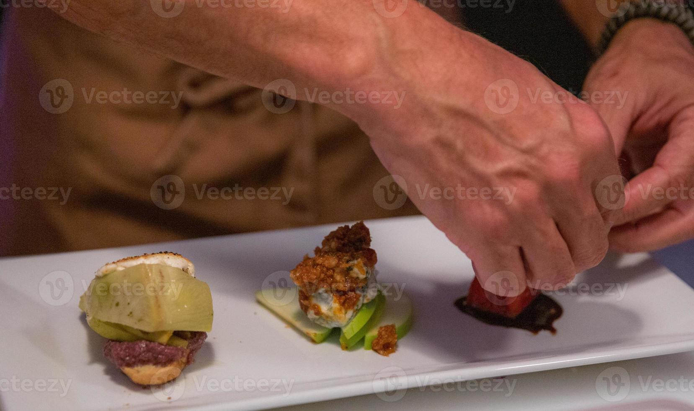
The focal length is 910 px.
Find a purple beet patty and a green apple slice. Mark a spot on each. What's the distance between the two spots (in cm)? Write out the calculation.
Purple beet patty: at (150, 351), depth ≈ 34.8 cm
Green apple slice: at (291, 311), depth ≈ 40.1 cm
Difference across the image ≈ 5.1 cm
Depth difference = 40.1 − 34.8 = 5.3 cm
Distance = √(difference across the image² + depth difference²) = √(5.1² + 5.3²) = 7.4 cm
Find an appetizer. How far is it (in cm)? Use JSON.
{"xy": [341, 295], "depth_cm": 38.5}
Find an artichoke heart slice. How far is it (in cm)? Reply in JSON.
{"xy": [149, 301], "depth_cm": 34.7}
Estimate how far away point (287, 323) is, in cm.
40.0
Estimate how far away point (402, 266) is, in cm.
44.9
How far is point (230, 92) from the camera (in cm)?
47.0
